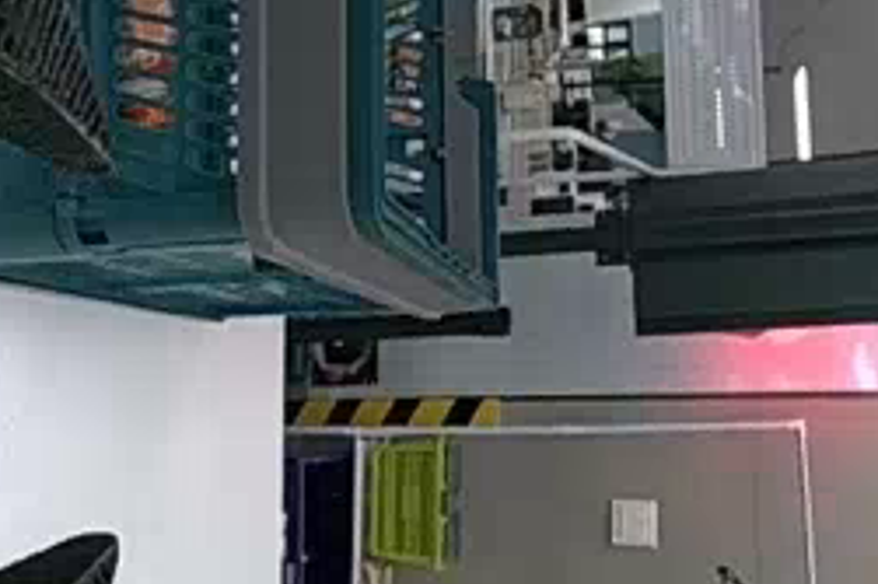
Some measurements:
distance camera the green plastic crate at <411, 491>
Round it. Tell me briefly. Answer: The camera is 78 inches from the green plastic crate at <411, 491>.
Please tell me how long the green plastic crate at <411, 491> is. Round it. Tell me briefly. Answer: About 12 inches, I think.
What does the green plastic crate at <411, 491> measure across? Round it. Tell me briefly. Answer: Probably around 9 inches.
